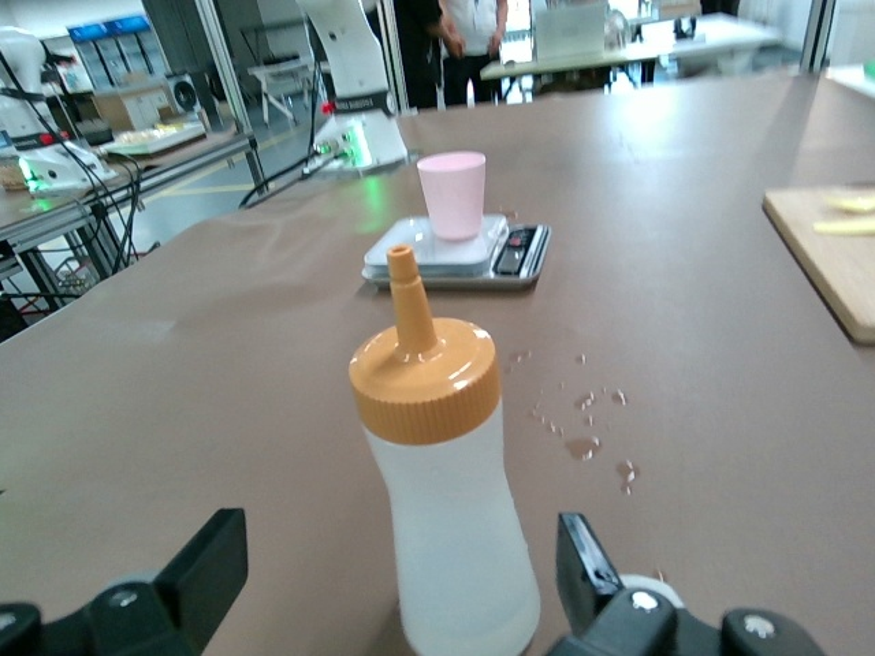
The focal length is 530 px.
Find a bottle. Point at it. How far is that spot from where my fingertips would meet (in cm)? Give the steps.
Where the fingertips would meet: pixel (406, 522), depth ~ 16.4 cm
Bottle: pixel (445, 507), depth ~ 19.1 cm
Ahead = object depth - fingertip depth = 19.1 - 16.4 = 2.7 cm
Right of the fingertips ~ 1.2 cm
Down from the fingertips ~ 0.5 cm
Total distance = sqrt(ahead**2 + right**2 + down**2) = sqrt(2.7**2 + 1.2**2 + 0.5**2) = 3.0 cm
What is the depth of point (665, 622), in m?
0.098
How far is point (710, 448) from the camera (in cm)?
34.0
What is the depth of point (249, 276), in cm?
69.8
